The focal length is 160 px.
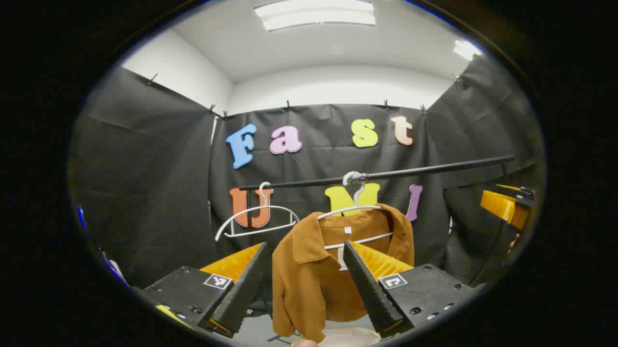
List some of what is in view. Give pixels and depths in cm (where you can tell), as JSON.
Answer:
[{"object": "empty white hanger", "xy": [256, 219]}, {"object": "hamper", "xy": [350, 336]}, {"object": "black rail", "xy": [424, 170], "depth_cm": 24.3}, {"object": "brown collared shirt", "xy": [309, 288]}]

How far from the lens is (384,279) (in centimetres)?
6.2

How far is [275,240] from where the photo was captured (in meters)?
0.884

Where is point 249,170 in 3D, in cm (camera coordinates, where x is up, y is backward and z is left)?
(4.6, -95.7, 37.9)

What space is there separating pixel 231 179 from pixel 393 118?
1211 millimetres

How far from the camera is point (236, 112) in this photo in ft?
3.707

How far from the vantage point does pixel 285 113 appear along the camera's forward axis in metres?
1.029

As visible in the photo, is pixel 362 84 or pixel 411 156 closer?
pixel 411 156

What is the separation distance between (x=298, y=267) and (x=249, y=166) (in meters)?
0.846

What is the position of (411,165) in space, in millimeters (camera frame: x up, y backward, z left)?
(83, -856, -682)

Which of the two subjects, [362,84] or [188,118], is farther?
[362,84]

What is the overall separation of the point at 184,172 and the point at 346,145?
1.038m

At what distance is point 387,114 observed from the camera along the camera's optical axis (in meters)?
0.917

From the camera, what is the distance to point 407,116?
893mm

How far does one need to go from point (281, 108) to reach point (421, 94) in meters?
1.609

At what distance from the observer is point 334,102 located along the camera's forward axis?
1.014 metres

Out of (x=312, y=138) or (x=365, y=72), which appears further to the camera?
(x=365, y=72)

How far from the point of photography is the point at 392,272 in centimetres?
7.2
